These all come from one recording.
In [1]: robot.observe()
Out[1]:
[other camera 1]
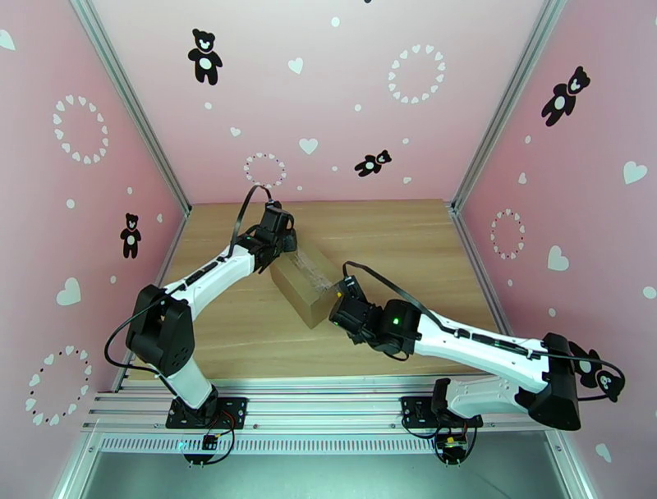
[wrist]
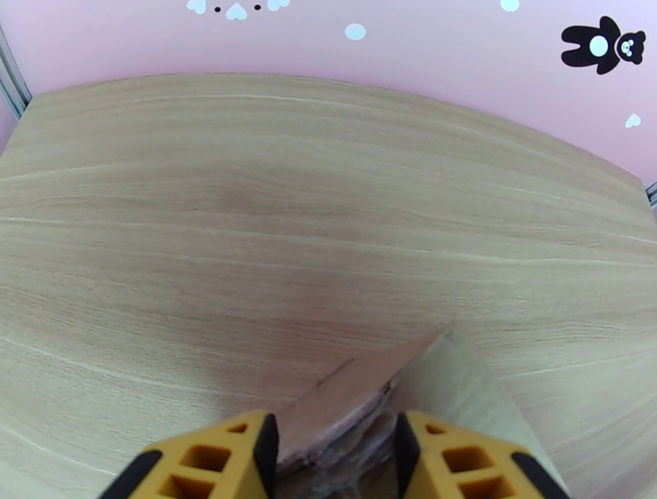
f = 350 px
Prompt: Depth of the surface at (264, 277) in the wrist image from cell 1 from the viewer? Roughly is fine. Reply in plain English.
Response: The distance between the lens and the surface at (264, 277) in the wrist image from cell 1 is 11 in.

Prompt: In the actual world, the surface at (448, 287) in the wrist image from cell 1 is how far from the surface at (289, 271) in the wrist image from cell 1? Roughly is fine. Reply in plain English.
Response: The actual distance between the surface at (448, 287) in the wrist image from cell 1 and the surface at (289, 271) in the wrist image from cell 1 is close to 6 in.

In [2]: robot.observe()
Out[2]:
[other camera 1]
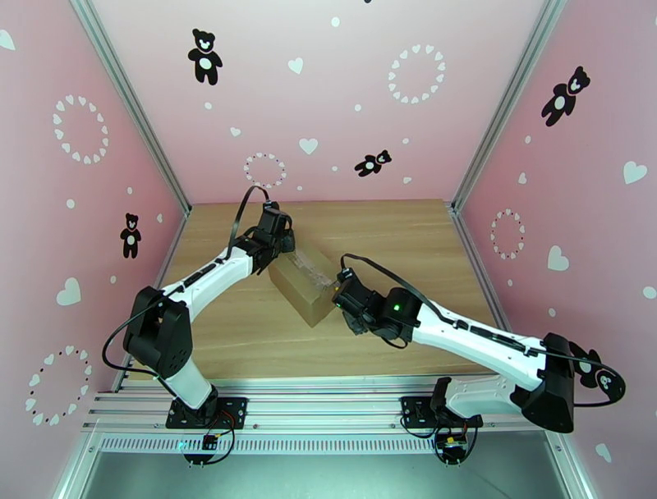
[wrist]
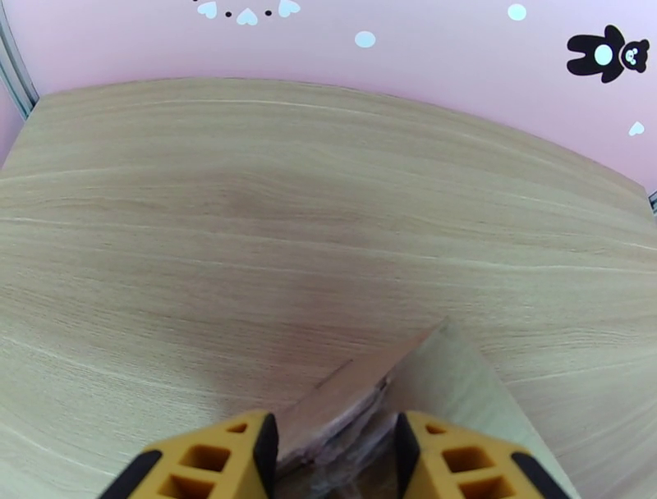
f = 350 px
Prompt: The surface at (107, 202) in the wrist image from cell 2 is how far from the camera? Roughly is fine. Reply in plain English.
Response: Seen from the camera, the surface at (107, 202) in the wrist image from cell 2 lies at a depth of 11 in.

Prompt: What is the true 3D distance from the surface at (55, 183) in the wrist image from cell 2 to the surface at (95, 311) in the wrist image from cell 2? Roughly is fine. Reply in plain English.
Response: The real-world distance between the surface at (55, 183) in the wrist image from cell 2 and the surface at (95, 311) in the wrist image from cell 2 is approximately 6 in.

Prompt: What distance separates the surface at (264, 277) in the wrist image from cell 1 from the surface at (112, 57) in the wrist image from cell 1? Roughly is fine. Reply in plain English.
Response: The surface at (264, 277) in the wrist image from cell 1 and the surface at (112, 57) in the wrist image from cell 1 are 14 in apart.

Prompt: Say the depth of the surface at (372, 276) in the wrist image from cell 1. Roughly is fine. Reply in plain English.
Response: In camera coordinates, the surface at (372, 276) in the wrist image from cell 1 has a depth of 11 in.

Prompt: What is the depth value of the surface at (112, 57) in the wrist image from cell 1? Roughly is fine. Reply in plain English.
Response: Looking through the camera, the surface at (112, 57) in the wrist image from cell 1 is about 12 in away.

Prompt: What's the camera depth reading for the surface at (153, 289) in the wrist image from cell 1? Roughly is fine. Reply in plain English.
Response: In camera coordinates, the surface at (153, 289) in the wrist image from cell 1 has a depth of 10 in.

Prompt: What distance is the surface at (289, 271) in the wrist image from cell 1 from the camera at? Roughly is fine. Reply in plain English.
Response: The z-distance from the camera to the surface at (289, 271) in the wrist image from cell 1 is 11 in.

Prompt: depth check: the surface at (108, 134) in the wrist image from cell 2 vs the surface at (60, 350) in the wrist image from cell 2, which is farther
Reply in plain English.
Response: Of the surface at (108, 134) in the wrist image from cell 2 and the surface at (60, 350) in the wrist image from cell 2, the more remote from the camera is the surface at (108, 134) in the wrist image from cell 2.

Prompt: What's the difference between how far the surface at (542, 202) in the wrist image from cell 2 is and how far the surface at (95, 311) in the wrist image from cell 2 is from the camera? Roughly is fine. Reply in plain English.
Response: Relative to the surface at (95, 311) in the wrist image from cell 2, the surface at (542, 202) in the wrist image from cell 2 is further back by 5 in.

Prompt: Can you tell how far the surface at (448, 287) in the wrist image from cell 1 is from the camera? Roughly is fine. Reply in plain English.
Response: Measured from the camera, the surface at (448, 287) in the wrist image from cell 1 is 12 in away.

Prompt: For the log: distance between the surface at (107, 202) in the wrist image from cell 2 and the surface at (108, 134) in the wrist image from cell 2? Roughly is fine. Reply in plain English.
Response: Measured in 3D, the distance from the surface at (107, 202) in the wrist image from cell 2 to the surface at (108, 134) in the wrist image from cell 2 is 4 in.

